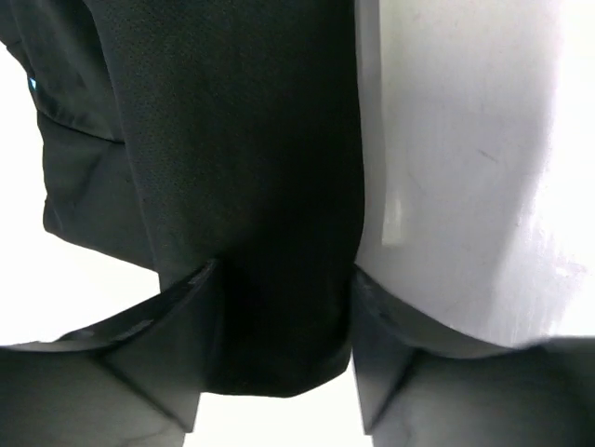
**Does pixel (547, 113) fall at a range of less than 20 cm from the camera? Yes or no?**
yes

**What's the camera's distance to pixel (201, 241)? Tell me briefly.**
Maybe 13.2 cm.

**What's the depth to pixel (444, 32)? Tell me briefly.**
It's about 10.8 cm away.

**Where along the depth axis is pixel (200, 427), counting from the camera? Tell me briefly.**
About 27.4 cm.

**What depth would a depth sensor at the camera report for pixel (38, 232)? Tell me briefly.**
Pixel (38, 232) sits about 33.8 cm away.

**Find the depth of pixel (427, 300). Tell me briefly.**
It's about 13.7 cm away.

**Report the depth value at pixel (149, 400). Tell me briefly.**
Its depth is about 7.9 cm.

